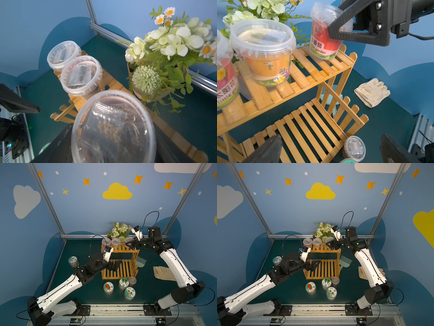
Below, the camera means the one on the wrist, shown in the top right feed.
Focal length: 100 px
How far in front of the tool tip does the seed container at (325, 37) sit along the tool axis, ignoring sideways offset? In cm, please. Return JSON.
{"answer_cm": 10.1}

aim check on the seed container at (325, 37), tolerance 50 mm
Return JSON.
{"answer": false}

